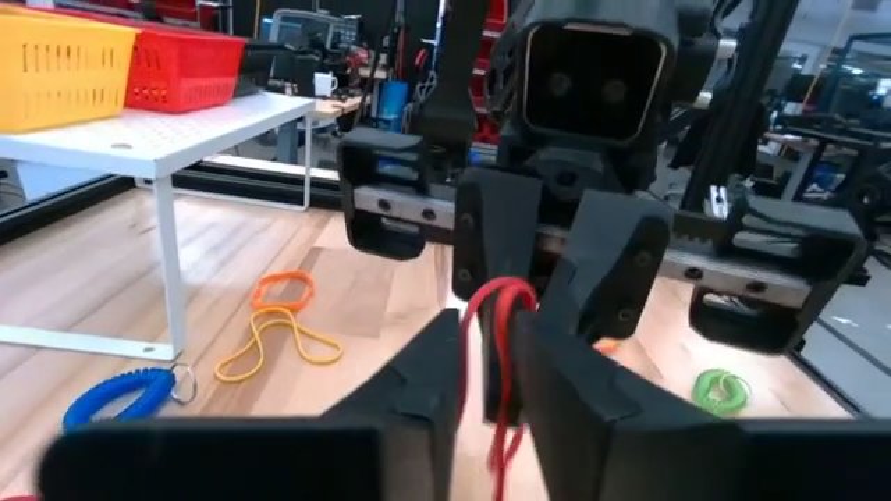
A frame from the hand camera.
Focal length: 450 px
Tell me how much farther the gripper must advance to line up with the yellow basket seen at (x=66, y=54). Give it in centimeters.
17.4
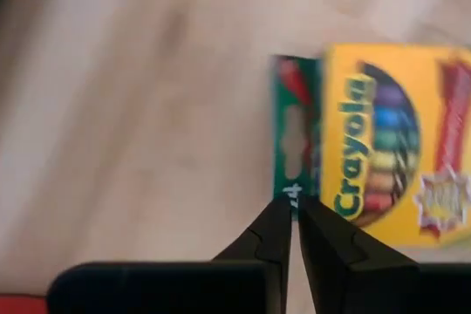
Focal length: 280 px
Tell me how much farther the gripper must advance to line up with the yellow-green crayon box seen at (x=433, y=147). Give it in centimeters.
1.1
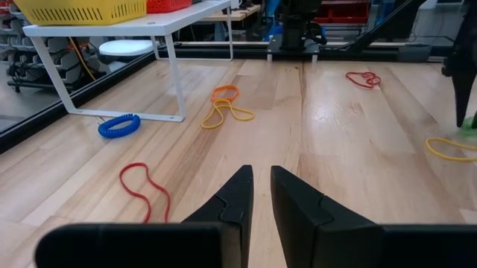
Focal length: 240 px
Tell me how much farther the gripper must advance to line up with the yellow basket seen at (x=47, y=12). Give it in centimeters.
24.2
